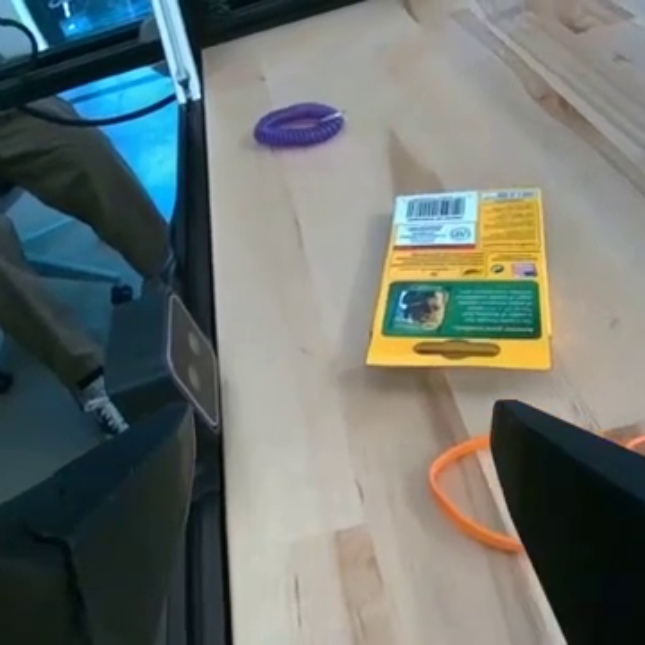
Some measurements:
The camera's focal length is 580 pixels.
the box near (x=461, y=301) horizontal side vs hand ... right
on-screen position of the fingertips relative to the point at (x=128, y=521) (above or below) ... above
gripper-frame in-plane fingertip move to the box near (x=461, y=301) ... 5.7 cm to the right, 2.3 cm down
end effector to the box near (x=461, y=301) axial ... 13.7 cm
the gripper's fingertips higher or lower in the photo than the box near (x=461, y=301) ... lower
